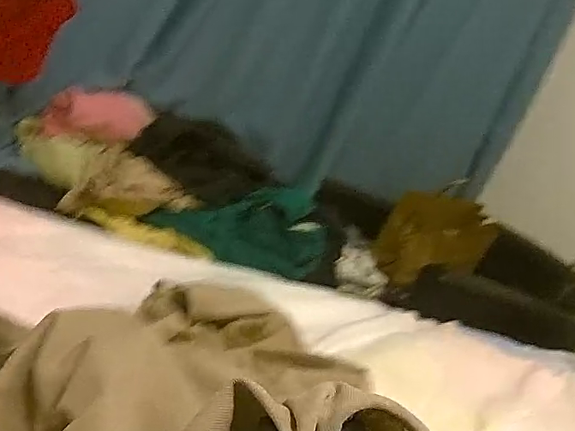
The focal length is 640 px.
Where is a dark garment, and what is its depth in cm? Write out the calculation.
Location: (203, 156)
Edge pixels: (153, 121), (252, 193)
Size in pixels = sqrt((252 - 153)**2 + (193 - 121)**2) = 122 px
Actual size ~ 28.5 cm
Depth = focal length * actual size / size in pixels = 640 * 28.5 / 122 = 149.5 cm
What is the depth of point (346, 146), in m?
1.893
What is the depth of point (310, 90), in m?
1.756
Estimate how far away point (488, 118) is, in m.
2.130
